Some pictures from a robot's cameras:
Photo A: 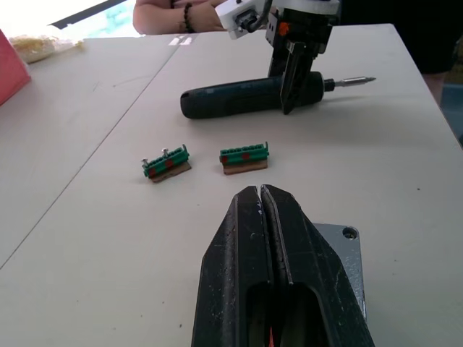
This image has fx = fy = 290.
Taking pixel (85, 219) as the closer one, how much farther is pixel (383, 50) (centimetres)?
Compared with pixel (85, 219), pixel (383, 50) is farther from the lens by 19.3cm.
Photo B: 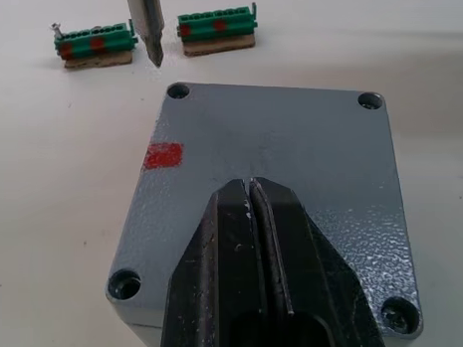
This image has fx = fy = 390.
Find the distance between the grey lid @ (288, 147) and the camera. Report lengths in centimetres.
The grey lid @ (288, 147) is at a depth of 11.4cm.
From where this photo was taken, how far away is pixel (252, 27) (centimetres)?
From where the picture was taken, pixel (252, 27) is about 23.4cm away.
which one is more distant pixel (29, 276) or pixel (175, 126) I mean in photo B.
Out of pixel (29, 276) and pixel (175, 126), the one further from the camera is pixel (29, 276).
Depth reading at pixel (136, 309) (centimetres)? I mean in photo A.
Measured from the camera, pixel (136, 309) is 19.4cm away.
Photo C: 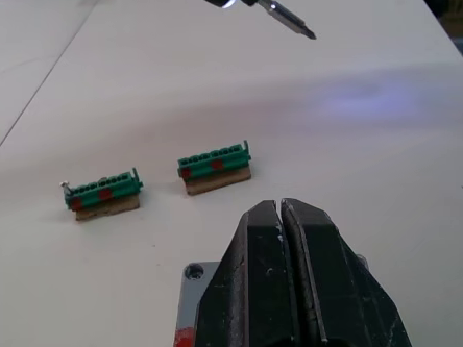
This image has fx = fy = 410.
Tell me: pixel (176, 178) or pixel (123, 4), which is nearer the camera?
In the comparison between pixel (176, 178) and pixel (123, 4), the closer to the camera is pixel (176, 178).
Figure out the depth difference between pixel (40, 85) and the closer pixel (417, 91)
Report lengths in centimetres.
Subtracting the depth of pixel (417, 91) from that of pixel (40, 85) gives 7.9cm.
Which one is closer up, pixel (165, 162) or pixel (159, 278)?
Weighing pixel (165, 162) against pixel (159, 278) for camera distance, the nearer is pixel (159, 278).
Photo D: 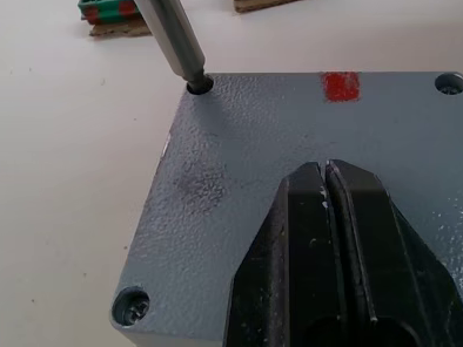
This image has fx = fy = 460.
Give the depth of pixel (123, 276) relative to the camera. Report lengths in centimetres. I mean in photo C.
Seen from the camera, pixel (123, 276) lies at a depth of 23.2cm.
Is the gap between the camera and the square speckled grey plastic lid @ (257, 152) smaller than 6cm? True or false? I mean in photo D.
false
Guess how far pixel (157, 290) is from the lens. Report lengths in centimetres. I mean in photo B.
The camera sees pixel (157, 290) at a depth of 8.8cm.
